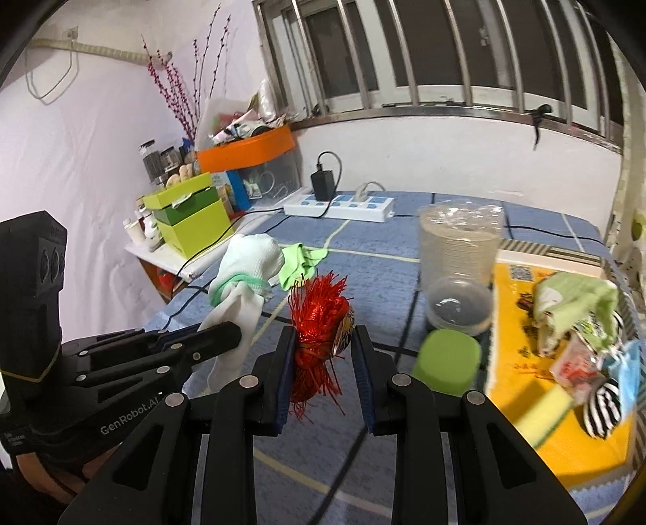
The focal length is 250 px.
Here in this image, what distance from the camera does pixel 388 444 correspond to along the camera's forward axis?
164 mm

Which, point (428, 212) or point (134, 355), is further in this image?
point (428, 212)

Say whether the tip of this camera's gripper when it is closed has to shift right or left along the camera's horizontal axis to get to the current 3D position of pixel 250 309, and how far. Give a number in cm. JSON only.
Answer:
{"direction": "left", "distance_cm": 4.9}

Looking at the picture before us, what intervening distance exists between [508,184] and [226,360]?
2.232 feet

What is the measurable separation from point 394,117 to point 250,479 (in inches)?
27.63

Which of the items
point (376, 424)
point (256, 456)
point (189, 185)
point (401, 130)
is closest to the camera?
point (376, 424)

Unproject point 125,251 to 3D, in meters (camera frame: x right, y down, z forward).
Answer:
(-0.890, -0.089, 0.870)

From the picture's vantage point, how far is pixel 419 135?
53.3cm

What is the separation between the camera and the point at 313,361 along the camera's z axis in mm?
109

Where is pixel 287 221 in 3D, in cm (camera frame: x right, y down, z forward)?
(-7.9, -11.4, 56.9)

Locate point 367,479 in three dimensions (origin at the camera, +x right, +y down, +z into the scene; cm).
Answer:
(3.6, 16.5, 14.2)

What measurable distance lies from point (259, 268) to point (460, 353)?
0.529ft

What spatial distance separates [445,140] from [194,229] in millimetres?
651

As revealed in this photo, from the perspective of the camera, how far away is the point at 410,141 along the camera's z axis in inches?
21.86

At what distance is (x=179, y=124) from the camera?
0.93 metres

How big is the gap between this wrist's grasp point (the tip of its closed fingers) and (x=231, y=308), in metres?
0.07

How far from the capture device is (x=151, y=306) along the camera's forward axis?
1011mm

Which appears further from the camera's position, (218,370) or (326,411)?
(326,411)

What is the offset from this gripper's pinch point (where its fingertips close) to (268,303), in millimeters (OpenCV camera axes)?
(-76, 10, 217)

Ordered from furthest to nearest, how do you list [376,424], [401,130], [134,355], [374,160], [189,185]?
[374,160]
[401,130]
[189,185]
[134,355]
[376,424]

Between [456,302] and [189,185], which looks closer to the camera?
[456,302]

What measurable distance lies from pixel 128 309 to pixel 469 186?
1415mm

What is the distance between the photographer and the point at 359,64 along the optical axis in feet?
1.60

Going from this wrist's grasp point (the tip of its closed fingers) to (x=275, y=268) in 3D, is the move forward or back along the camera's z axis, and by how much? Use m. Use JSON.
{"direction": "forward", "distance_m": 0.053}

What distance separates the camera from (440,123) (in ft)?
1.59

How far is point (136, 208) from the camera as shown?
34.18 inches

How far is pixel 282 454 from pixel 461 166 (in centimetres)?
67.3
